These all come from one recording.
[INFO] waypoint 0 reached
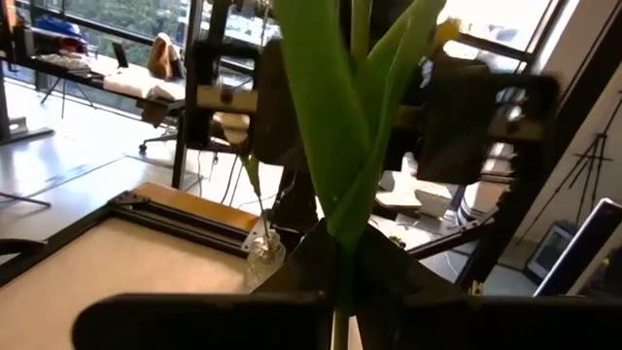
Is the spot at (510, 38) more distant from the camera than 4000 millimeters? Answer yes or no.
No
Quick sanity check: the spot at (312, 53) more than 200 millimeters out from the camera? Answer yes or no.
No
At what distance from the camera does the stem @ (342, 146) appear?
About 87 millimeters
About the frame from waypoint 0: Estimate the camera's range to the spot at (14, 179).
About 1941 millimeters
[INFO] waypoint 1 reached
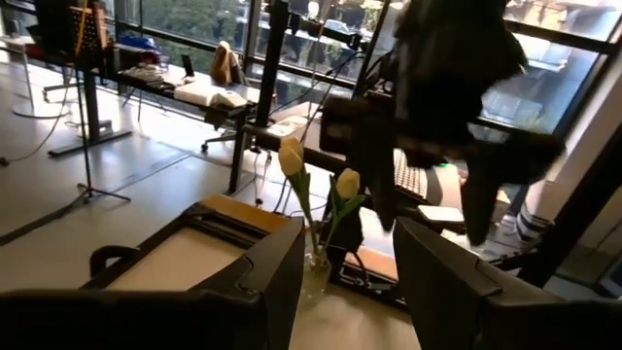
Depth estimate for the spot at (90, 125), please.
About 2511 millimeters
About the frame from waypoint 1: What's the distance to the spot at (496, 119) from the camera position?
About 3102 millimeters
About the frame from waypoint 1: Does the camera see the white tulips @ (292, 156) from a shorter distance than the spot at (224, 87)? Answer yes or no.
Yes
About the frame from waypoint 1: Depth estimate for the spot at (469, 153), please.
About 245 millimeters
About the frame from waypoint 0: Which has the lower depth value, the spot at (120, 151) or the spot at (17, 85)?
The spot at (120, 151)
